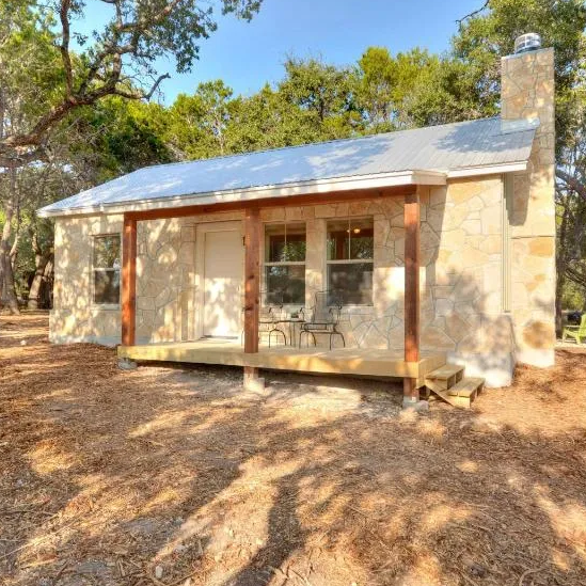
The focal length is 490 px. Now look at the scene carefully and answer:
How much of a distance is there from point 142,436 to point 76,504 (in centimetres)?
142

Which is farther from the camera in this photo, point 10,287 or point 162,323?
point 10,287

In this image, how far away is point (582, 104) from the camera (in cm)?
1425

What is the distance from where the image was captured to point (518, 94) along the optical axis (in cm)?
813

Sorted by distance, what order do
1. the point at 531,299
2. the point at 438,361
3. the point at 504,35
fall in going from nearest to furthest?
the point at 438,361, the point at 531,299, the point at 504,35

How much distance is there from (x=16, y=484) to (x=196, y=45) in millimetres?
6690

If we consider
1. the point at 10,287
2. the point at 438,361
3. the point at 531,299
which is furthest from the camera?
the point at 10,287

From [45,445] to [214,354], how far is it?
9.47 ft

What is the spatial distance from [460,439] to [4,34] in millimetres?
14878

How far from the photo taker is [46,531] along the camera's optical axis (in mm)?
2977

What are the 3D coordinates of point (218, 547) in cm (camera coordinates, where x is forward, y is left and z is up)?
(282, 43, -145)

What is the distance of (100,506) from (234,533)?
3.22 ft

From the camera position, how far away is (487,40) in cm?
1486

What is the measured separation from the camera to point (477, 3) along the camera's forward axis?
800 centimetres

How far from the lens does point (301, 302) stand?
8204 millimetres

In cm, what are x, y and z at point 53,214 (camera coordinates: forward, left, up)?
(992, 482, 159)

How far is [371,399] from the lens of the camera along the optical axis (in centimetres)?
620

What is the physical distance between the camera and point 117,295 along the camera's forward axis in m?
10.0

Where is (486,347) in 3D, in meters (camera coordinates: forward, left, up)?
(6.66, -2.62, -0.74)

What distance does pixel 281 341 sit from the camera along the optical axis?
8.24m

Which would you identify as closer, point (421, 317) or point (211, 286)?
point (421, 317)

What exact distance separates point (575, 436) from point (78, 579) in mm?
4589
